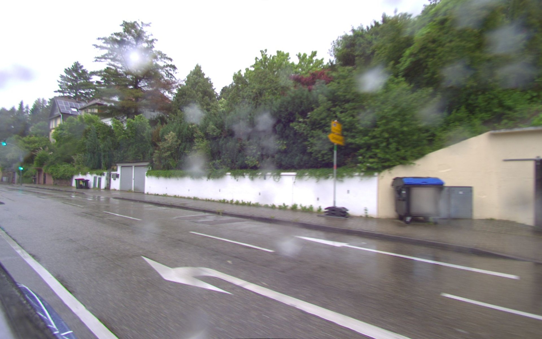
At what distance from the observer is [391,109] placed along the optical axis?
957 centimetres

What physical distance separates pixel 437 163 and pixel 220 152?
11.0m

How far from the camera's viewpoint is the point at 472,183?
9.80 m

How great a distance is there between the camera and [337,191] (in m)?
10.7

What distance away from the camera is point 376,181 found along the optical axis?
9.95 meters

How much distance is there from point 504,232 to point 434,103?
16.2 feet

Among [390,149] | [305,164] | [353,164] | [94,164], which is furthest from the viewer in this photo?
[94,164]

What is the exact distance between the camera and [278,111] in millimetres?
12777

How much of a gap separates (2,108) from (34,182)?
192ft

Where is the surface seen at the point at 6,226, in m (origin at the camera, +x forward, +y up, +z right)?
(7.51, -1.52, -6.95)

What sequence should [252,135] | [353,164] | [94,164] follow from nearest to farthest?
[353,164] → [252,135] → [94,164]

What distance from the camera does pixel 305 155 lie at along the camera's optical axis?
1228 centimetres

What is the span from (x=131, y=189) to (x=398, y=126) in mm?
20446

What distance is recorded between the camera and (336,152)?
11.3 meters

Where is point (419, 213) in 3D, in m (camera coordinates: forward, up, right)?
(8.77, -1.38, 4.75)

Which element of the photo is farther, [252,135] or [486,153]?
[252,135]

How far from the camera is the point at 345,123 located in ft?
35.0

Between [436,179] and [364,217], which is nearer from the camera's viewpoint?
[436,179]

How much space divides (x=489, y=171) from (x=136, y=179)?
23259mm

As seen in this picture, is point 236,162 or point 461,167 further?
point 236,162

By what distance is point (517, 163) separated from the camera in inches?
371

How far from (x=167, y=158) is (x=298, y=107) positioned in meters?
11.6

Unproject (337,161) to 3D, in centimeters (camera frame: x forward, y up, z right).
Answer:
(1116, 27, 281)
